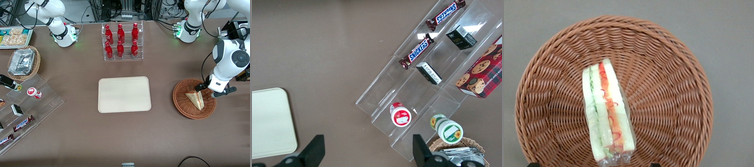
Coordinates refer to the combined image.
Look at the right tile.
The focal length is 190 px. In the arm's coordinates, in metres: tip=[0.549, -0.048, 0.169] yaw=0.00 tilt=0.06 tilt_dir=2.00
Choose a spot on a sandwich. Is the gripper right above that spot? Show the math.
Sandwich: at (608, 114)
Spot straight below the gripper: (599, 151)
Offset right in the image ≈ 0.009 m
Offset up in the image ≈ 0.036 m
Image right, in the arm's axes = (cos(yaw), sin(yaw)) = (cos(0.00), sin(0.00)) = (1.000, 0.000)
Image up, in the arm's axes = (-sin(yaw), cos(yaw)) = (0.000, 1.000)
Move = offset right × image right + offset up × image up = 0.009 × (1.000, 0.000) + 0.036 × (0.000, 1.000) = (0.009, 0.036) m
Goal = tip + move = (0.549, -0.048) + (0.009, 0.036) = (0.558, -0.012) m
Distance to move = √(0.009² + 0.036²) = 0.037 m
Lined up (within 0.02 m)? 0.037 ≥ 0.02, so no
